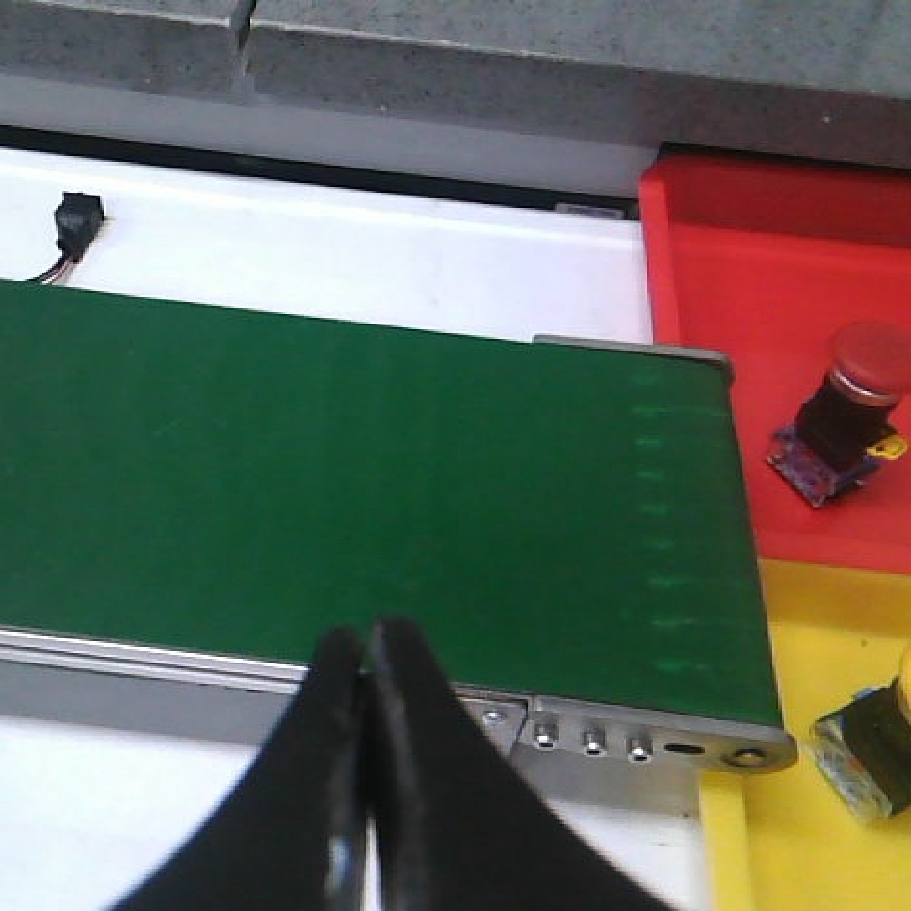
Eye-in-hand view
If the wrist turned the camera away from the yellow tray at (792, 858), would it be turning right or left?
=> left
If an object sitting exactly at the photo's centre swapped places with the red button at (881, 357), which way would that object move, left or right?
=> right
